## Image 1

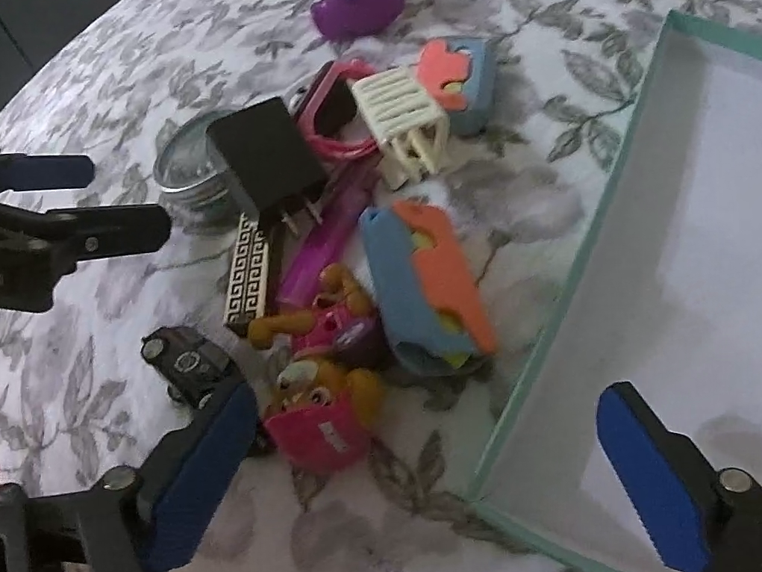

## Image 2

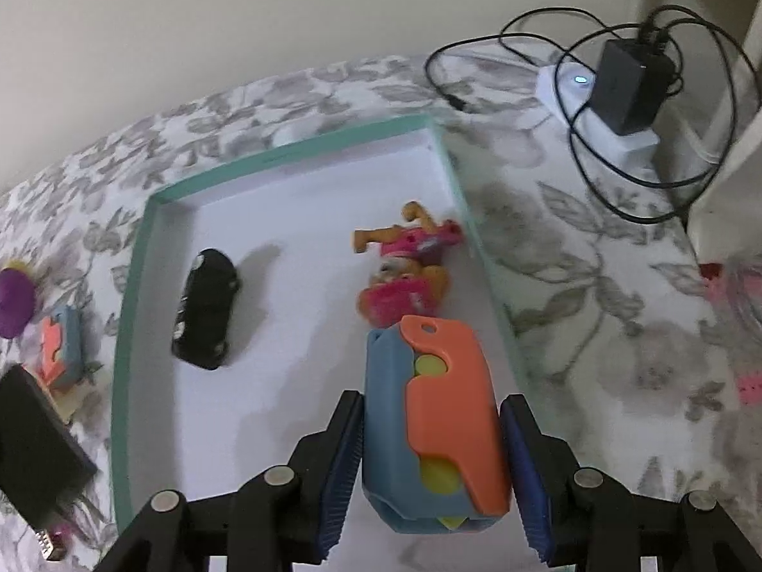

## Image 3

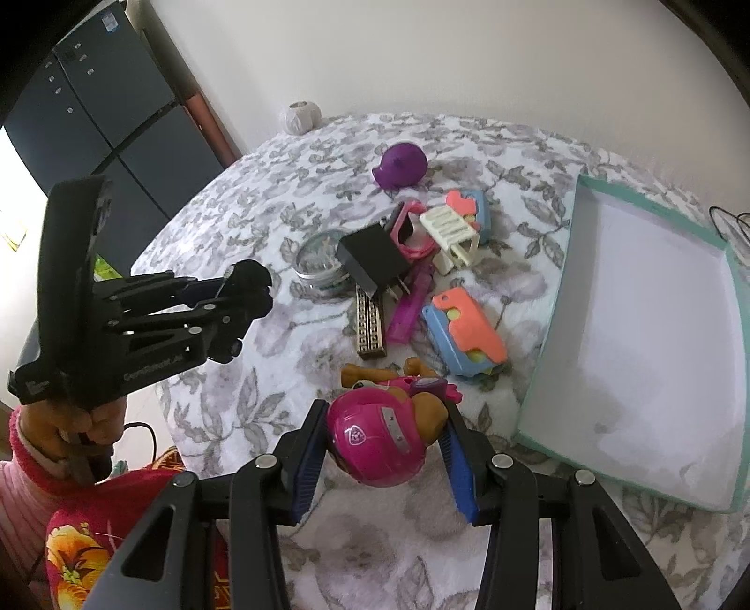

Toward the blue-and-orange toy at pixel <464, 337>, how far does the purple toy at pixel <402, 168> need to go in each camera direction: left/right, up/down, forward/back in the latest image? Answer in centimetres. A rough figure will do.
3 cm to the right; 20 cm down; 12 cm back

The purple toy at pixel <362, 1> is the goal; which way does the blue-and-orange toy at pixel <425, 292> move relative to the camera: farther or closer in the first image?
farther

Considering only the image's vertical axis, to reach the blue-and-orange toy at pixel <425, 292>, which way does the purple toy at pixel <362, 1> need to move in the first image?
down

